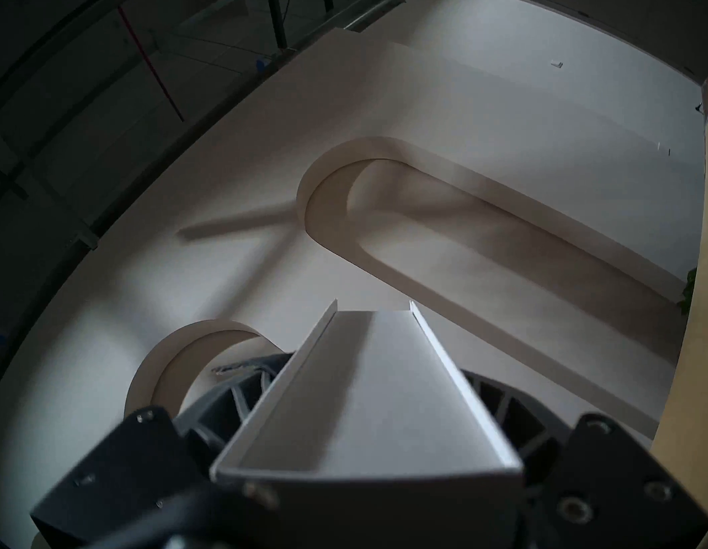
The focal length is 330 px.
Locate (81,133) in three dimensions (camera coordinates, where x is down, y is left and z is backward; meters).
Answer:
(-1.377, 2.684, -2.783)

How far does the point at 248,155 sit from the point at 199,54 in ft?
8.526

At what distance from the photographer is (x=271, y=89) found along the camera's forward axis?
2102 mm

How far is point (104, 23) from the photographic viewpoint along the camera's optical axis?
7.835 ft

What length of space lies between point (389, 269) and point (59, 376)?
178.2 cm

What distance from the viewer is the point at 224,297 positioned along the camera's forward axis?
4.941 feet

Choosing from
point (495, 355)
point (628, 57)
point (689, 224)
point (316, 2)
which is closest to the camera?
point (495, 355)

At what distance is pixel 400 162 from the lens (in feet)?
6.378

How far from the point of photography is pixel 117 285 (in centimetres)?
160.5

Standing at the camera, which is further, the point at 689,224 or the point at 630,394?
the point at 689,224

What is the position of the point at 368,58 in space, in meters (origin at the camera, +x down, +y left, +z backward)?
(-1.504, -0.090, -2.136)

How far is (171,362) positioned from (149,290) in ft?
1.247

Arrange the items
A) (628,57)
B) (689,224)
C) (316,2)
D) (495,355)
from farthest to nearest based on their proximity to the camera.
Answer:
1. (316,2)
2. (628,57)
3. (689,224)
4. (495,355)

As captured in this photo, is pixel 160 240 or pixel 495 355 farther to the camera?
pixel 160 240

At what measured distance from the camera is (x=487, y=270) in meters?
1.614

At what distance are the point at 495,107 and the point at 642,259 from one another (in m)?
1.177

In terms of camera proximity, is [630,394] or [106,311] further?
[106,311]

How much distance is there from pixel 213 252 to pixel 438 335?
3.778 ft

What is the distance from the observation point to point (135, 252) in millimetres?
1676

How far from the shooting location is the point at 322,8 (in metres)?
3.408

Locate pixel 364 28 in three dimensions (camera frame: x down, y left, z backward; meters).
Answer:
(-2.188, -0.075, -2.657)

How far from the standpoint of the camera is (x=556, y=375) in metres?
1.366

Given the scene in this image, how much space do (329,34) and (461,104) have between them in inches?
50.02
